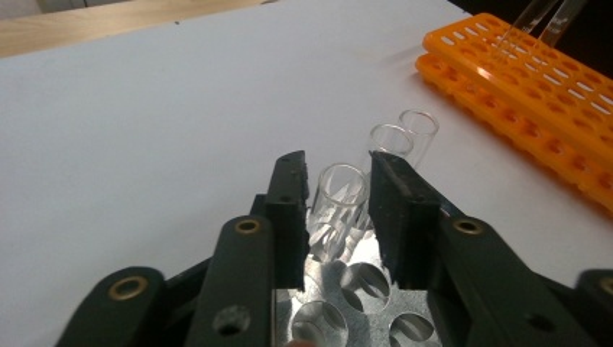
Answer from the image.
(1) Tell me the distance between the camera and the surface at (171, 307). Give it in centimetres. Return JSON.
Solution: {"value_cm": 6.3}
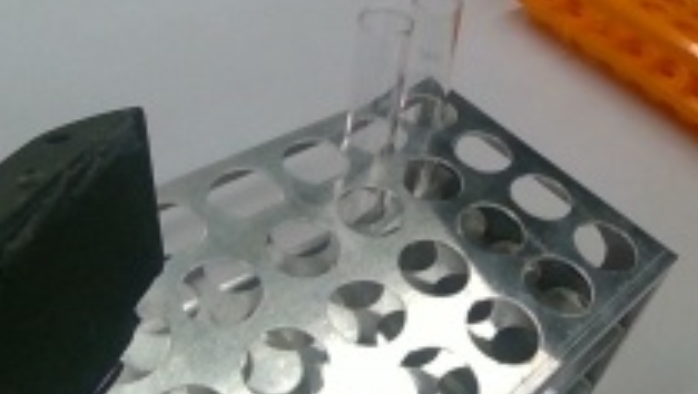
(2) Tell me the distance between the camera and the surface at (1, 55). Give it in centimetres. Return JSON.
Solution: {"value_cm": 33.8}
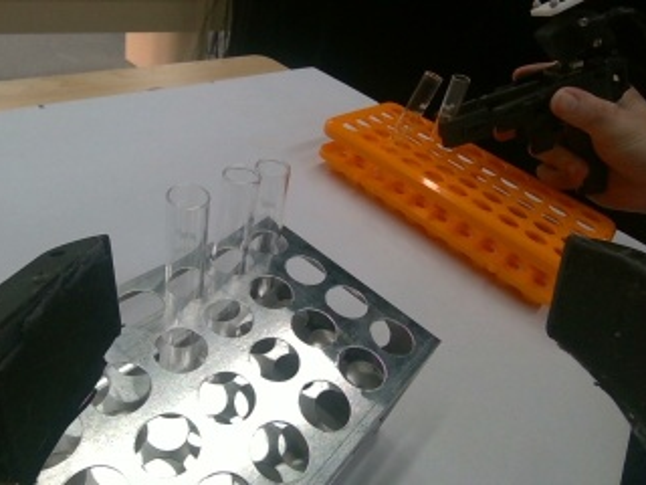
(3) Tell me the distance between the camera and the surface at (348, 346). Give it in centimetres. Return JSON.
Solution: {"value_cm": 17.3}
